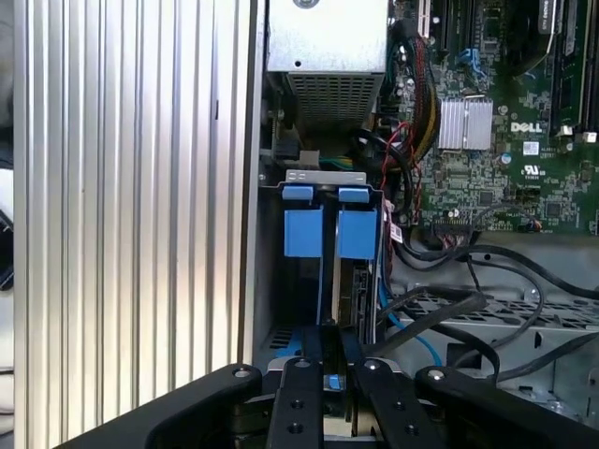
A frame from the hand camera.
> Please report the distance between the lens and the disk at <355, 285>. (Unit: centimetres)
20.9
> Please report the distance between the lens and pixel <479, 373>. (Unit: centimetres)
24.9
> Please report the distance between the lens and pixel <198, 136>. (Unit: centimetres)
36.9
